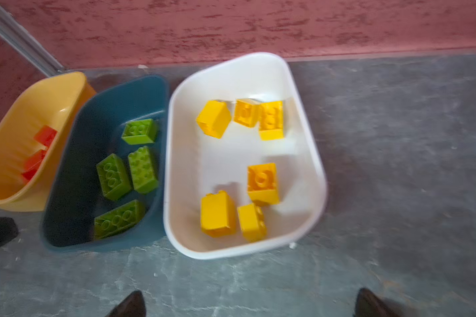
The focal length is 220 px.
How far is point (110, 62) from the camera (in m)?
0.549
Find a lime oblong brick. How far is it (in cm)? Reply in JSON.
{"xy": [112, 173], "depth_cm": 34.0}
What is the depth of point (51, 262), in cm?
32.5
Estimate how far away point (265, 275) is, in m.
0.244
